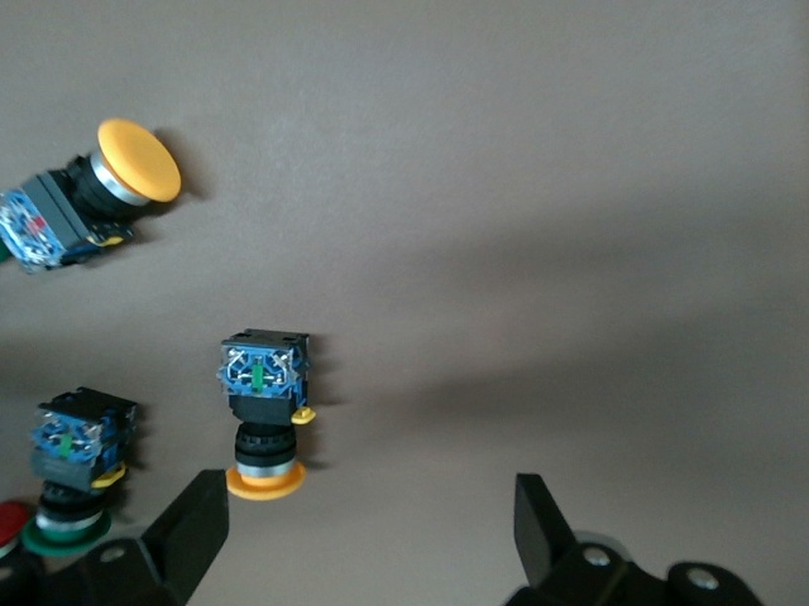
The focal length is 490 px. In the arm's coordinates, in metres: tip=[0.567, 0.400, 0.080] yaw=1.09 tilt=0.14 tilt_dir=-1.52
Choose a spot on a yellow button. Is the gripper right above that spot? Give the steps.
Yellow button: at (144, 167)
Spot straight below the gripper: (404, 392)
Gap right in the picture ≈ -0.107 m
Gap up in the picture ≈ 0.110 m
Picture right, in the arm's axes = (cos(yaw), sin(yaw)) = (cos(1.09), sin(1.09)) = (0.462, 0.887)
Picture up, in the arm's axes = (-sin(yaw), cos(yaw)) = (-0.887, 0.462)
Move = gap right · picture right + gap up · picture up = -0.107 · (0.462, 0.887) + 0.110 · (-0.887, 0.462) = (-0.147, -0.044) m
New position = tip + move = (0.567, 0.400) + (-0.147, -0.044) = (0.420, 0.356) m
Distance to move = √((-0.147)² + (-0.044)²) = 0.153 m
Lined up (within 0.02 m)? 0.153 ≥ 0.02, so no
